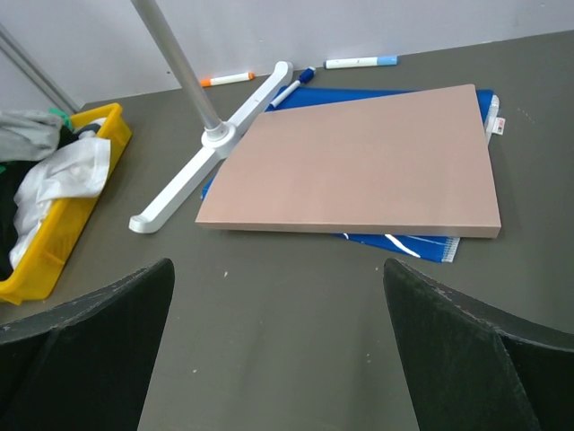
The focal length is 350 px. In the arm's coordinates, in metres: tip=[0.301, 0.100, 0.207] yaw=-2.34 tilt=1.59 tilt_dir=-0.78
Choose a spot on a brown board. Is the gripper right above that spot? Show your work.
Brown board: at (359, 162)
Where the gripper would land: (356, 391)
Error right in the picture ≈ 0.041 m
Error up in the picture ≈ 0.229 m
Picture right, in the arm's axes = (cos(yaw), sin(yaw)) = (cos(-2.34), sin(-2.34)) = (-0.696, -0.718)
Picture up, in the arm's axes = (-sin(yaw), cos(yaw)) = (0.718, -0.696)
Move = error right × picture right + error up × picture up = 0.041 × (-0.696, -0.718) + 0.229 × (0.718, -0.696) = (0.136, -0.189) m
Target = tip + move = (0.301, 0.100) + (0.136, -0.189) = (0.437, -0.089) m
Length of the move = √(0.136² + (-0.189)²) = 0.233 m
Lined up (within 0.02 m)? 0.233 ≥ 0.02, so no
